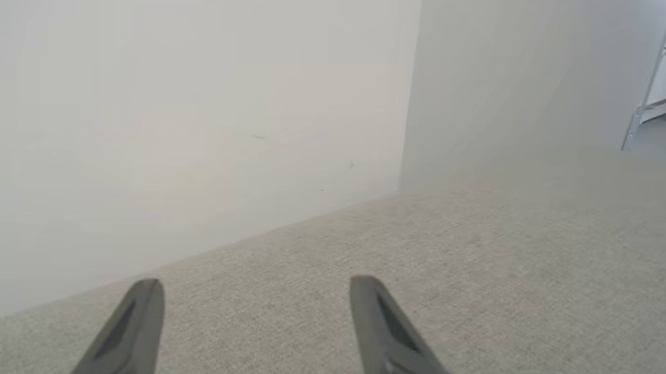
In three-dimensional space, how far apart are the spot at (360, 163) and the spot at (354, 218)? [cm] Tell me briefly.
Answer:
Between the spot at (360, 163) and the spot at (354, 218), the distance is 33.0 cm.
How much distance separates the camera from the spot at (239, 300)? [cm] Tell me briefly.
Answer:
The camera sees the spot at (239, 300) at a depth of 25.0 cm.
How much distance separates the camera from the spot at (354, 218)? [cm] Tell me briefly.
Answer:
Seen from the camera, the spot at (354, 218) lies at a depth of 35.5 cm.
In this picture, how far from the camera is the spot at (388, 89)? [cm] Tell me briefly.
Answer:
The spot at (388, 89) sits 66.6 cm from the camera.
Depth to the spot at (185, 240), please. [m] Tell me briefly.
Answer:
Measured from the camera, the spot at (185, 240) is 0.527 m away.
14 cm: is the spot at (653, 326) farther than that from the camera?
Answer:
Yes.
